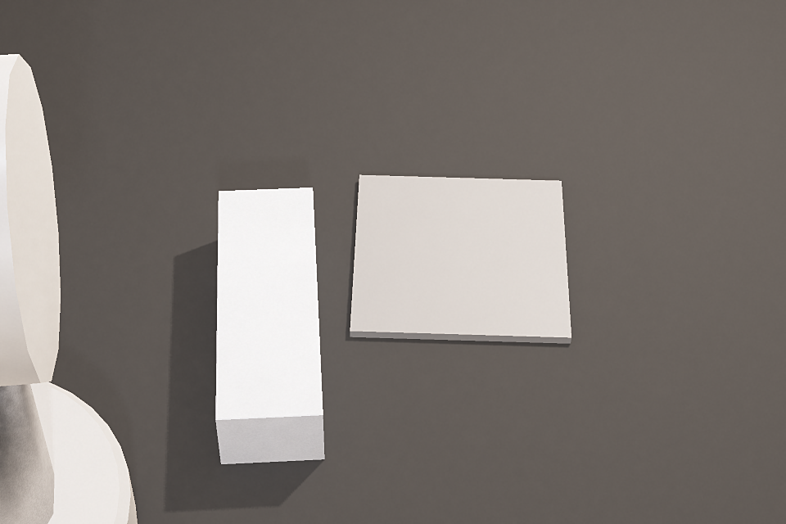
How far is the tile located at (460,260) from where the picture was taken?
A) 53.7in
B) 29.4in
B)
Does the tile located at (460,260) measure less than 2in from side to side?
A) Yes
B) No
B)
Is the breadth of the block located at (268,328) smaller than 1.2in?
A) Yes
B) No
B)
Distance of the block located at (268,328) relative to the tile located at (460,260)?
A) 4.5in
B) 8.4in
A)
